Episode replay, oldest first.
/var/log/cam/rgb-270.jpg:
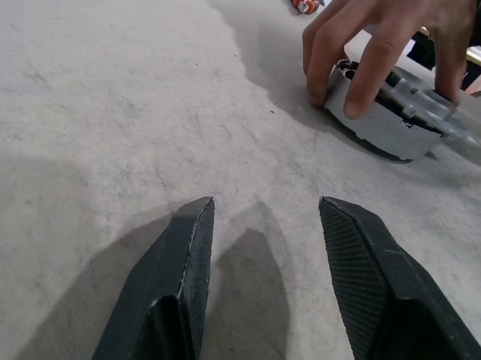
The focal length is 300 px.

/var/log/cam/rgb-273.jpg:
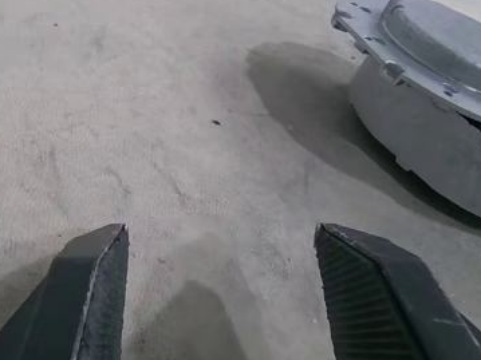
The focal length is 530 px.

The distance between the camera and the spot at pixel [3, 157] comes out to 11 centimeters.
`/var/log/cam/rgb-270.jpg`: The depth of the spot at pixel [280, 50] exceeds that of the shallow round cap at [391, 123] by 10 centimeters.
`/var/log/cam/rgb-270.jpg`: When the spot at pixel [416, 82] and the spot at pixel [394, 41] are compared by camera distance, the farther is the spot at pixel [416, 82].
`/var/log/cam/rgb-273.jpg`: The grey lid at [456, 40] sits 19 centimeters from the camera.
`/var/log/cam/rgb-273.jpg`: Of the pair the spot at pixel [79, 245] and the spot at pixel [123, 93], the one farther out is the spot at pixel [123, 93].
